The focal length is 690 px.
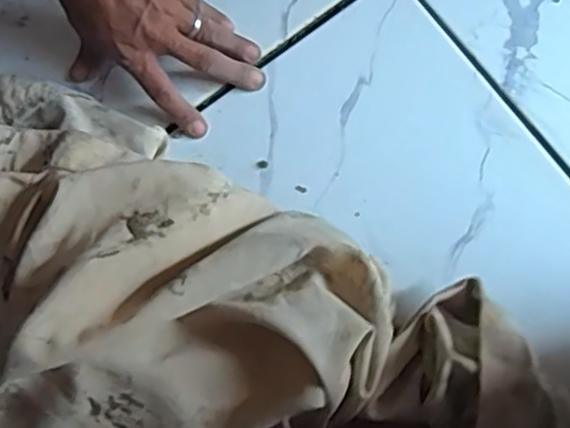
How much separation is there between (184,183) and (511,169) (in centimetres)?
24.2

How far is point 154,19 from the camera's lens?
1.500 ft

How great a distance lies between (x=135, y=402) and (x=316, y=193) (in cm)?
19.2

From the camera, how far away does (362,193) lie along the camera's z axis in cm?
50.5

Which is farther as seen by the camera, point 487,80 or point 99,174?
point 487,80

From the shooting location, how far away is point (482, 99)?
519 millimetres

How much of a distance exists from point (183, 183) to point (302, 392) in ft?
0.502

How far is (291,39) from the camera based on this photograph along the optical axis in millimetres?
525

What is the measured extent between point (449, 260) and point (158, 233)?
0.211 m

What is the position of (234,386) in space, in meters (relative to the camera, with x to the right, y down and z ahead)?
(-0.031, 0.105, 0.428)

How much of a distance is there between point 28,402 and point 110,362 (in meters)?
0.059

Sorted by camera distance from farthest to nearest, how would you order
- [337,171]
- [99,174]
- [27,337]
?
[337,171] > [99,174] > [27,337]

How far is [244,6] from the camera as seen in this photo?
525mm

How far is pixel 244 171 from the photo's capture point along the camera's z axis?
19.97 inches

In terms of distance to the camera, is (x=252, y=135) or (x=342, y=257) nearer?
(x=342, y=257)

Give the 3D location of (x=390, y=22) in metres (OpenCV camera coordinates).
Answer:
(0.081, -0.147, 0.522)

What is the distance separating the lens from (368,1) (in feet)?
1.733

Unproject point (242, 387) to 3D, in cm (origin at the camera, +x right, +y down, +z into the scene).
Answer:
(-2.6, 10.6, 42.5)

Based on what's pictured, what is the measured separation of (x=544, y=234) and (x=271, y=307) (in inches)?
8.66

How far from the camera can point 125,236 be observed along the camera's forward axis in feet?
1.403

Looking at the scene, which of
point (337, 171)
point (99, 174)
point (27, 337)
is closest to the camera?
point (27, 337)

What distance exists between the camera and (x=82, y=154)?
18.09 inches

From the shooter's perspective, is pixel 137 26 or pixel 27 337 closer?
pixel 27 337
